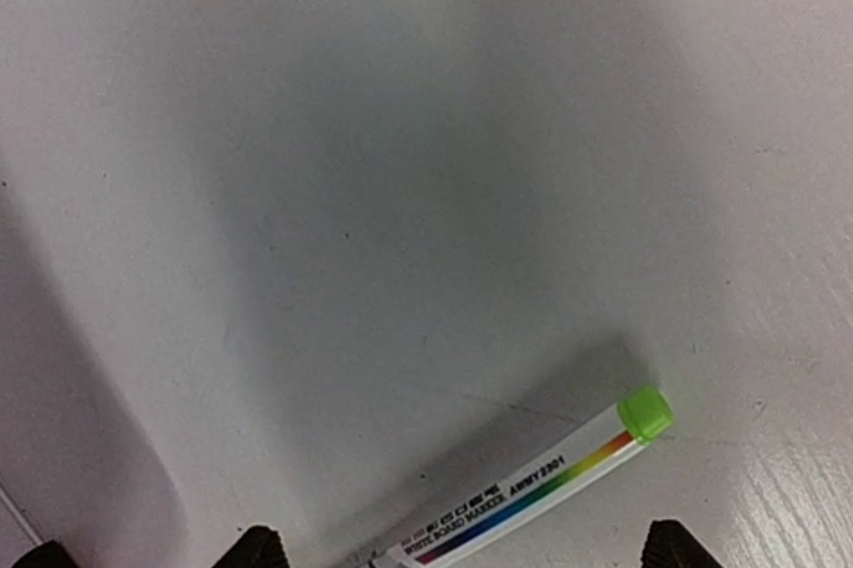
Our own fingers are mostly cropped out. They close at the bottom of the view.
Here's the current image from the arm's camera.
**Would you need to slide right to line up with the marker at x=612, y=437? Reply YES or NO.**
YES.

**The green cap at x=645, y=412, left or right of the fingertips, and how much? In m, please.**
Right: 0.032 metres.

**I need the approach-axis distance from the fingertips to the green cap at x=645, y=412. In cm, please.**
2.5 centimetres.

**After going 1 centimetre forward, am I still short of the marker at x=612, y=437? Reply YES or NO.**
YES.

